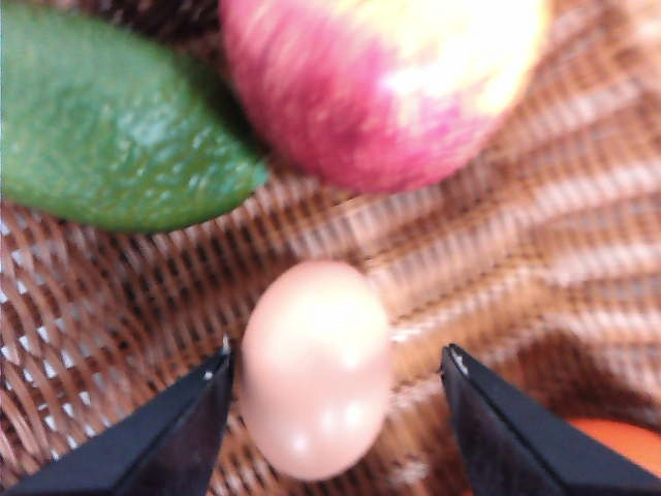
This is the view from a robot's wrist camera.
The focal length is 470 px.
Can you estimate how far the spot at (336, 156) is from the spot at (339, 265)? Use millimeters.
approximately 43 mm
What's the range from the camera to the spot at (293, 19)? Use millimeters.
approximately 86 mm
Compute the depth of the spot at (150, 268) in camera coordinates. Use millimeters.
approximately 156 mm
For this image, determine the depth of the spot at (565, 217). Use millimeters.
approximately 143 mm
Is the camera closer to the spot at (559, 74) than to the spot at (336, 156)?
no
